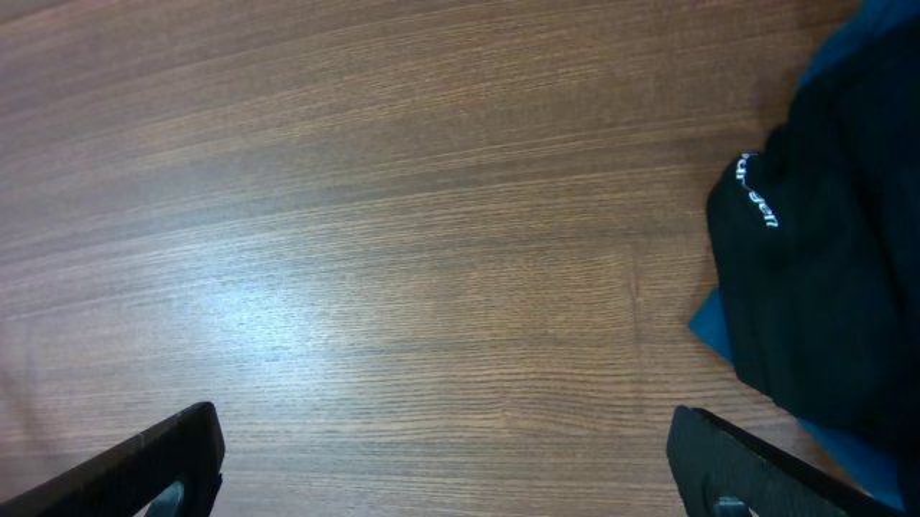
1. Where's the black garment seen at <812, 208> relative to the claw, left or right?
Right
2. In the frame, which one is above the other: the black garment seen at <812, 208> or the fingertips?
The black garment seen at <812, 208>
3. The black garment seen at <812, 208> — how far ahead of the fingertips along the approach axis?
Approximately 0.135 metres
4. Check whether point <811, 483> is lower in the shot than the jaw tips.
Yes
